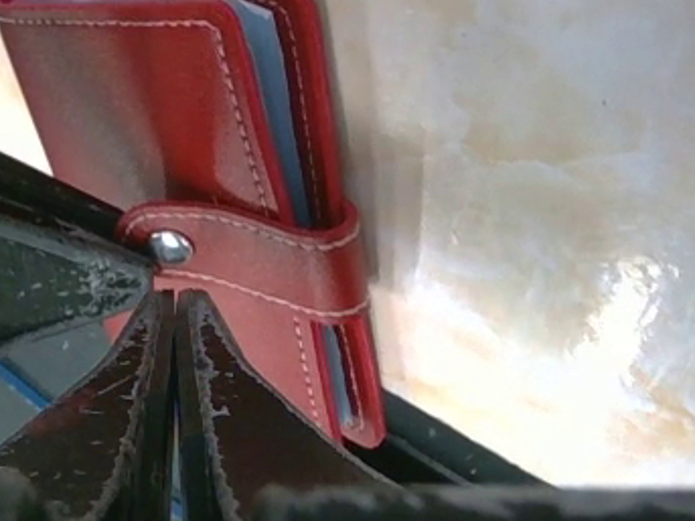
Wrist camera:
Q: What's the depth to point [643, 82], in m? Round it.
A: Around 0.12 metres.
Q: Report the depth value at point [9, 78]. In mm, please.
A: Around 213 millimetres.
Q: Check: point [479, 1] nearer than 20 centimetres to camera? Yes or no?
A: Yes.
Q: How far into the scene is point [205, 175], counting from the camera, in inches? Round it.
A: Around 6 inches.
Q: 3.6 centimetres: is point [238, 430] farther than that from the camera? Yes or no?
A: Yes.
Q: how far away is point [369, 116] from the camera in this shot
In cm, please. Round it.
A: Around 15 centimetres.
